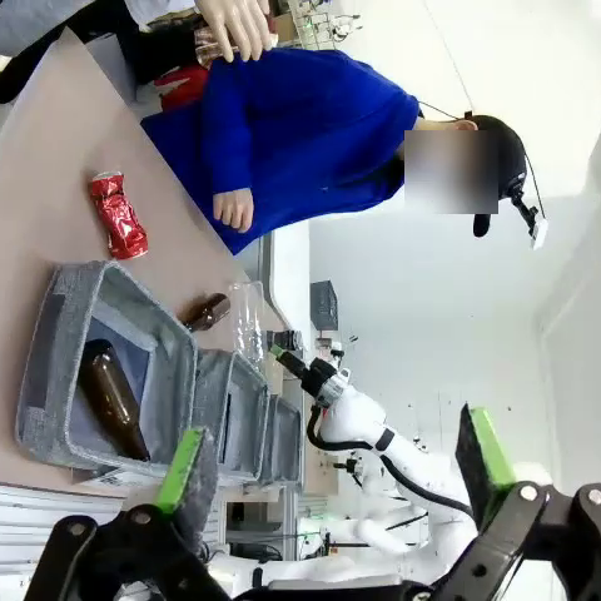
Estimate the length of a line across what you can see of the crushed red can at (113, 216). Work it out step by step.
Physical span ~ 4.8 cm
Edges: (101, 221), (133, 210)
Apparent span = sqrt((133 - 101)**2 + (221 - 210)**2) = 34 px
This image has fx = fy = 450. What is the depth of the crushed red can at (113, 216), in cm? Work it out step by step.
Distance = focal length * physical span / apparent span = 450 * 4.8 / 34 = 63.5 cm
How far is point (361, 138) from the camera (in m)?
0.896
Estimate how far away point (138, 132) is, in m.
0.730
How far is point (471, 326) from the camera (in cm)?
327.6
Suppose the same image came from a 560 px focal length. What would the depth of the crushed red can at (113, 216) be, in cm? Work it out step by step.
Distance = focal length * physical span / apparent span = 560 * 4.8 / 34 = 79.1 cm
